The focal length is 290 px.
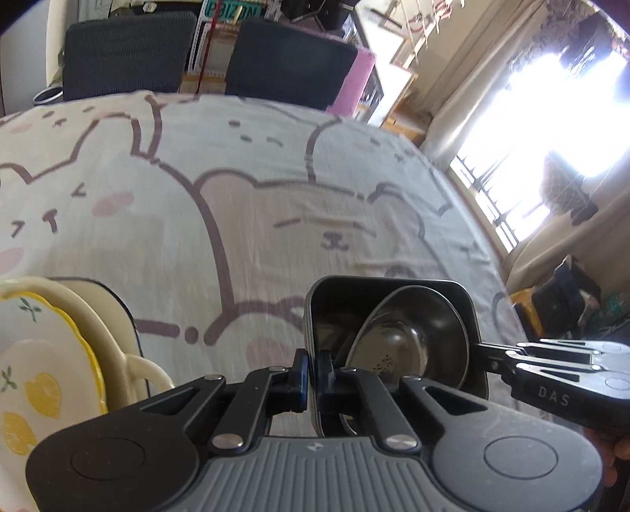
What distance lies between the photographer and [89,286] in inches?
6.56

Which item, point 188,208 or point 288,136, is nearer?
point 188,208

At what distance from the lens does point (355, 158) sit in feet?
1.504

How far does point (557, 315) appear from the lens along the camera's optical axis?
128.6cm

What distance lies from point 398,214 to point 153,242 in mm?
331

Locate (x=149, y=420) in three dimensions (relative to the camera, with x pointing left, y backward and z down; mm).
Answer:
(42, -62, 34)

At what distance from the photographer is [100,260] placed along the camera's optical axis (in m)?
0.220

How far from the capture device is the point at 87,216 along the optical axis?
23.3cm

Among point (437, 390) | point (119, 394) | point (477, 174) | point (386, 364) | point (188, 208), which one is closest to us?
point (437, 390)

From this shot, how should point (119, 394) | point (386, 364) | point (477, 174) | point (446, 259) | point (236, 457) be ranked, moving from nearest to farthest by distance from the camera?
point (236, 457)
point (119, 394)
point (386, 364)
point (446, 259)
point (477, 174)

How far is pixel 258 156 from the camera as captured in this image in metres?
0.370

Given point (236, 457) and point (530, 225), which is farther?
point (530, 225)

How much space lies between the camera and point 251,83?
77.4 cm

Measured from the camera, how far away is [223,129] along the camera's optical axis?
1.237ft

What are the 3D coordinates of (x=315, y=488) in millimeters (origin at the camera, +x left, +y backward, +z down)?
(0, -46, 38)

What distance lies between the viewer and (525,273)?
172.9 cm

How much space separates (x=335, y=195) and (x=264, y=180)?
97 millimetres

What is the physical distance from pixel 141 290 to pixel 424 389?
234 mm

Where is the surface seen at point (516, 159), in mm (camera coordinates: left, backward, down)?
(-1770, -1943, -1123)

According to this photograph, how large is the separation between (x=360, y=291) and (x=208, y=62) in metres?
1.981

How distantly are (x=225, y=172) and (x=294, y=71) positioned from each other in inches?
27.45

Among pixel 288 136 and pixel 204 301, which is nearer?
pixel 204 301

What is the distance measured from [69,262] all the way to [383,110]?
2.464m
